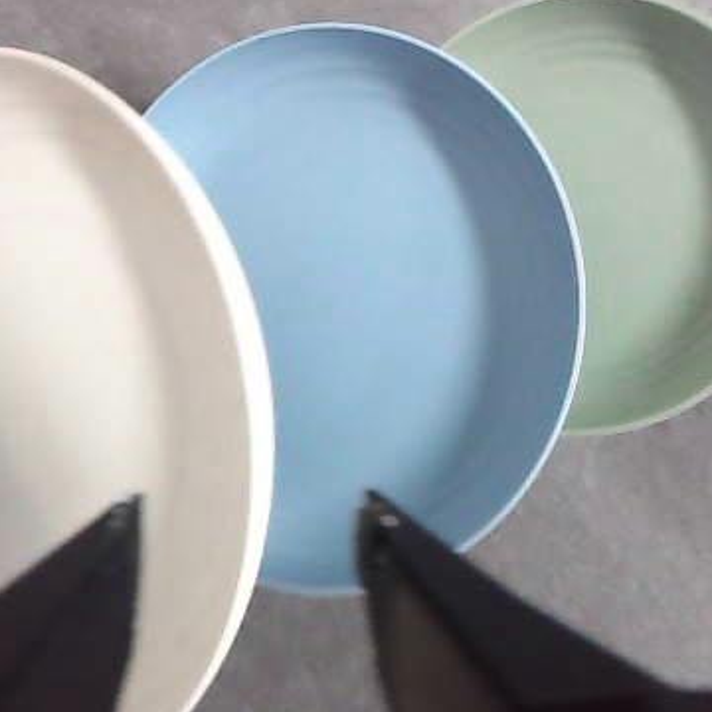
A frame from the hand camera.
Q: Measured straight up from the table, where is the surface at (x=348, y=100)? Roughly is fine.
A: 14 centimetres
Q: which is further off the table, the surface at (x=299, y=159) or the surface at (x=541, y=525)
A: the surface at (x=299, y=159)
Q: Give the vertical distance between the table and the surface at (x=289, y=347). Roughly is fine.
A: 8 centimetres
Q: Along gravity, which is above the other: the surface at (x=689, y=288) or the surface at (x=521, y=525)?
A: the surface at (x=689, y=288)
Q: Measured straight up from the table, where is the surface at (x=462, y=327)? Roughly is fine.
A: 13 centimetres
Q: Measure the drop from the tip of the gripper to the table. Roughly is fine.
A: 23 centimetres
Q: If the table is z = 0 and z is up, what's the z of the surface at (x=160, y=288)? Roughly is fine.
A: 17 centimetres
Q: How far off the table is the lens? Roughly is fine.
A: 35 centimetres
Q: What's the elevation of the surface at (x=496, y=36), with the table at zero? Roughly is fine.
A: 13 centimetres
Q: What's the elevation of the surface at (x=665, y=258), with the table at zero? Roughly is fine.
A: 12 centimetres
